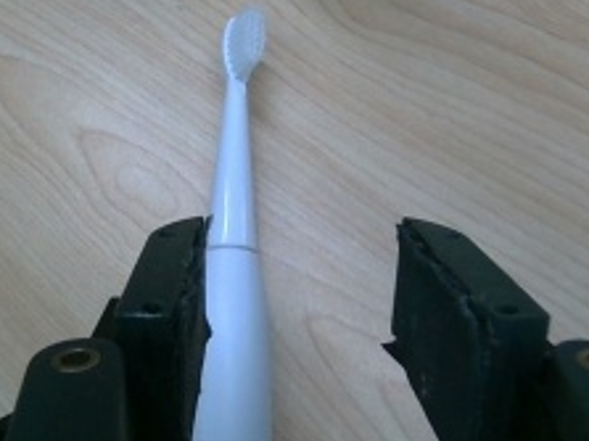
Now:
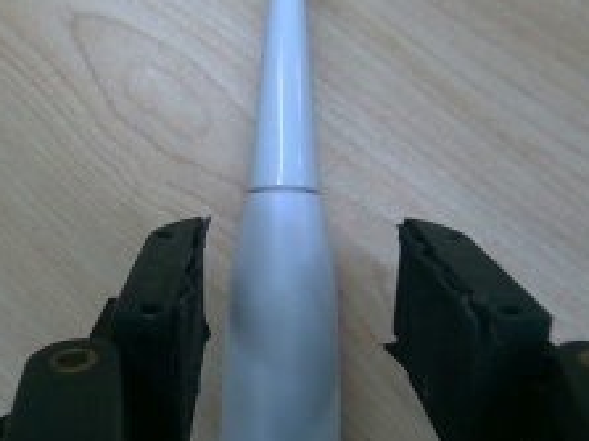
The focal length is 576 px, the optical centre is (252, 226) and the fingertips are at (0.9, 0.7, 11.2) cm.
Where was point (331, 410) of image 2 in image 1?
[267, 424]
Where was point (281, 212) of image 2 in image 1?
[229, 264]
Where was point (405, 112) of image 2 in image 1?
[325, 198]
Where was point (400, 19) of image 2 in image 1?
[320, 134]
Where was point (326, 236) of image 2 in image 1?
[264, 286]
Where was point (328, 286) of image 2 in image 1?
[267, 325]
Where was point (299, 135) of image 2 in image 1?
[243, 210]
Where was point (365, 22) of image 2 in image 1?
[295, 136]
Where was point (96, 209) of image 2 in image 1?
[88, 271]
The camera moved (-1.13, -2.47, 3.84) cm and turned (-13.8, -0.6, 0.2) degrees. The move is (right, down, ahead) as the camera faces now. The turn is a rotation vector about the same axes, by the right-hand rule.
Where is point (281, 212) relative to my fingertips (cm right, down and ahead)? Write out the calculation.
In image 1: (229, 264)
Lens distortion: small
Without the rotation = (229, 264) rotated by (13.8, 0.6, -0.2) degrees = (235, 124)
Parallax in y = 124 - 212 = -88 px
Pixels from centre = 124 - 226 = -102 px
Depth = (focal length × move down - pixels from centre × move ahead) / parallax = (576 × (-2.47) - (-102) × 3.84) / (-88) = (-1422.72 - (-391.68)) / (-88) = -1031.04 / (-88) = 11.7 cm
Right of the camera = (x - centre x) × depth / focal length = (281 - 252) × 11.7 / 576 = 0.6 cm
Down from the camera = (y - centre y) × depth / focal length = (212 - 226) × 11.7 / 576 = -0.3 cm
Offset = (right, down, depth) - fingertips = (0.6, -0.3, 11.7) - (0.9, 0.7, 11.2) = (-0.3, -1.0, 0.5) cm
Between the fingers? maybe
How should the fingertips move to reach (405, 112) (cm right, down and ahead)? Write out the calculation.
In image 1: (325, 198)
Lens distortion: small
Without the rotation = (325, 198) rotated by (13.8, 0.6, -0.2) degrees = (334, 54)
Parallax in x = 334 - 405 = -71 px
Pixels from centre = 334 - 252 = 82 px
Depth = (focal length × move right - pixels from centre × move ahead) / parallax = (576 × (-1.13) - 82 × 3.84) / (-71) = (-650.88 - 314.88) / (-71) = -965.76 / (-71) = 13.6 cm
Right of the camera = (x - centre x) × depth / focal length = (405 - 252) × 13.6 / 576 = 3.6 cm
Down from the camera = (y - centre y) × depth / focal length = (112 - 226) × 13.6 / 576 = -2.7 cm
Offset = (right, down, depth) - fingertips = (3.6, -2.7, 13.6) - (0.9, 0.7, 11.2) = (2.7, -3.4, 2.4) cm
Between the fingers? no
